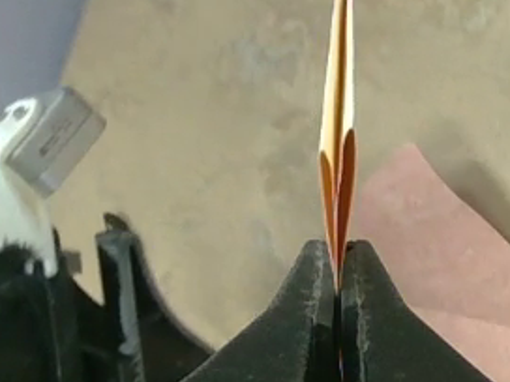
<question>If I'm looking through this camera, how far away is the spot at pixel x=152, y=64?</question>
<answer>59.9 cm</answer>
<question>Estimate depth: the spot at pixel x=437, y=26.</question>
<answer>41.5 cm</answer>
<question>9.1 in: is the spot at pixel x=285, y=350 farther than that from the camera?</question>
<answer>No</answer>
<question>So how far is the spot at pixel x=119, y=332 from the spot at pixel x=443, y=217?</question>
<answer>16.2 cm</answer>
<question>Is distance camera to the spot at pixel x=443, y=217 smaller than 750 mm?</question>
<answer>Yes</answer>
